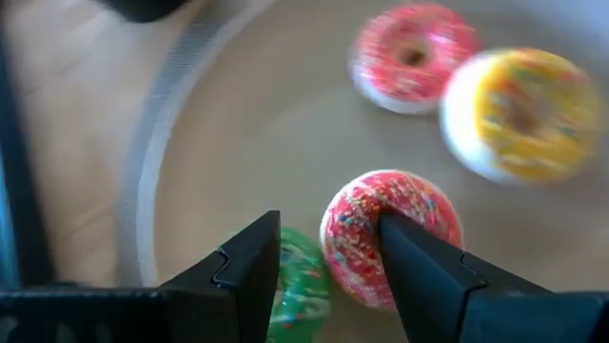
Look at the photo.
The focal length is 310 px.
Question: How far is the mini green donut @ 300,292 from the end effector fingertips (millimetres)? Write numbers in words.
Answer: Twenty-six millimetres.

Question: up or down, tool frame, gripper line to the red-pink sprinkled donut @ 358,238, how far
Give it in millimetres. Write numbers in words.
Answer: Two millimetres down.

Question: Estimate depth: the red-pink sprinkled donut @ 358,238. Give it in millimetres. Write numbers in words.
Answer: One hundred seven millimetres.

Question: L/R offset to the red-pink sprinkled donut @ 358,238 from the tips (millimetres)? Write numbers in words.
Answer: Eight millimetres right.

